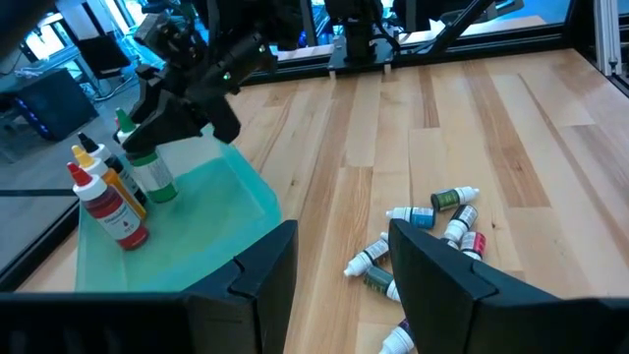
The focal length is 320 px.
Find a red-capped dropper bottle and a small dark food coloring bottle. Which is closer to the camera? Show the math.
Red-capped dropper bottle: pixel (105, 205), depth ≈ 33.7 cm
Small dark food coloring bottle: pixel (96, 150), depth ≈ 38.4 cm
Compare the depths: 33.7 < 38.4
Closer: red-capped dropper bottle
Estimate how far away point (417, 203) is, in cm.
34.6
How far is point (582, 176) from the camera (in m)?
0.33
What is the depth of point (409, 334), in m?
0.23
